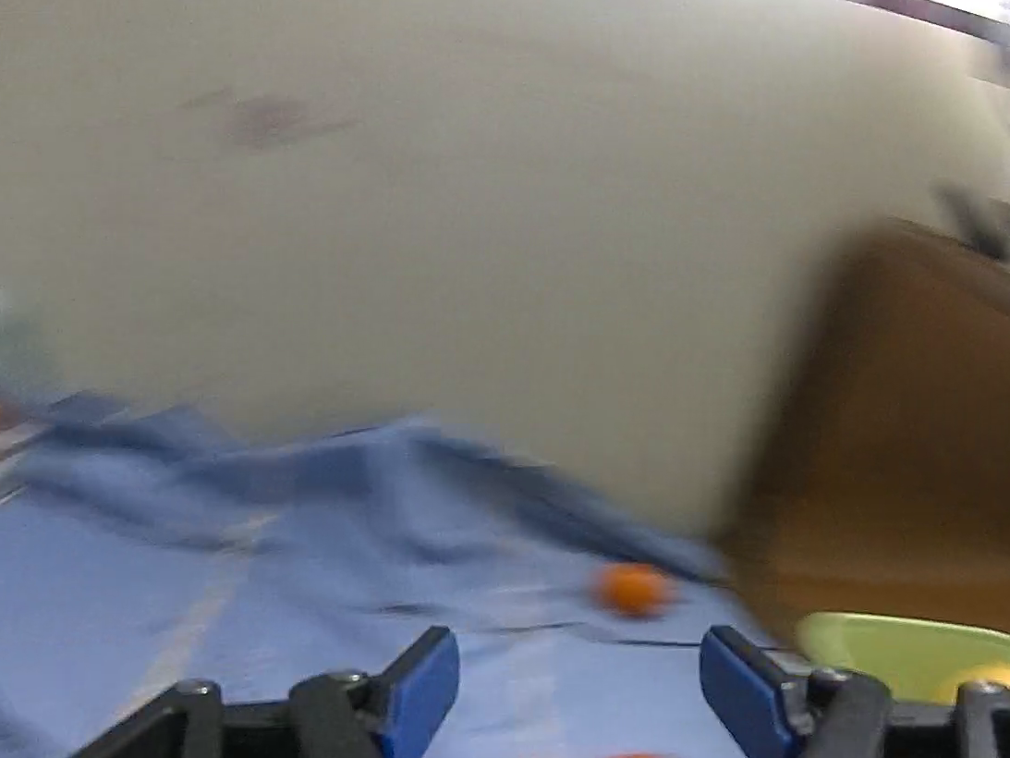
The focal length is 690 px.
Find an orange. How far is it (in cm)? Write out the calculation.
Position in the image: (638, 591)
Opposite edges: (596, 590), (671, 590)
Apparent span = 671 − 596 = 75 px
Physical span ≈ 4.1 cm
Depth = focal length × physical span ÷ apparent span = 690 × 4.1 ÷ 75 = 37.7 cm
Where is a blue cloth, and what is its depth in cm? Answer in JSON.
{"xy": [155, 549], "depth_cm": 28.9}
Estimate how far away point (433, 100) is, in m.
0.324
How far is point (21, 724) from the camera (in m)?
0.164
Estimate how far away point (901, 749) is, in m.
0.087
